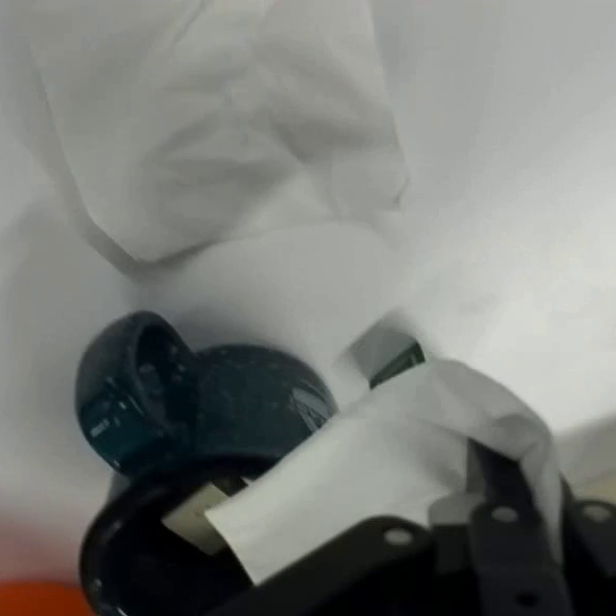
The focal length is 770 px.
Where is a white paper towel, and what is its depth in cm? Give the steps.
Location: (223, 116)
Opposite edges: (59, 139), (381, 69)
Apparent span = sqrt((381 - 59)^2 + (139 - 69)^2) = 330 px
Real span ≈ 12.1 cm
Depth = focal length * real span / apparent span = 770 * 12.1 / 330 = 28.2 cm
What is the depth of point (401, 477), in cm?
16.3
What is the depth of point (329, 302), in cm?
32.8
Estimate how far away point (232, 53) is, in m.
0.275
